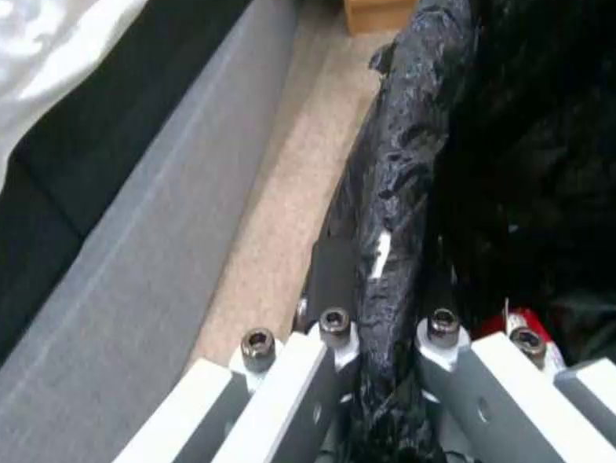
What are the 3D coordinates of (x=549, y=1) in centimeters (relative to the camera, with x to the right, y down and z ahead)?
(8.9, -6.4, 13.5)

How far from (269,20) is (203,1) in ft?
0.81

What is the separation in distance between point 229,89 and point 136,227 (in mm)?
256

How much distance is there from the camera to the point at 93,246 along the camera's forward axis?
44.1 cm

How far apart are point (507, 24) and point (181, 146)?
476mm

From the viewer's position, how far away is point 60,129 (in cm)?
39.3

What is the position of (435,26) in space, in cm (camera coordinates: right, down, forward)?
(3.7, -4.5, 11.0)

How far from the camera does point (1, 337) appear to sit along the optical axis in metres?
0.37

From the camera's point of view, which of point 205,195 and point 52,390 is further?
point 205,195

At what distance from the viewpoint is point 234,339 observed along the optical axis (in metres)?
0.55

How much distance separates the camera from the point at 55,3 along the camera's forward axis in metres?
0.34

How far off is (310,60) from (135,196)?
559mm

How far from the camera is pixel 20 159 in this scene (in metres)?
0.36

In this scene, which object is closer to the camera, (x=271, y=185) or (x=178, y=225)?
(x=178, y=225)

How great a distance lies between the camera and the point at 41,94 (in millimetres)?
352

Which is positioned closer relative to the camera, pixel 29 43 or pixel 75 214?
pixel 29 43

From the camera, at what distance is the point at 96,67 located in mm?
401
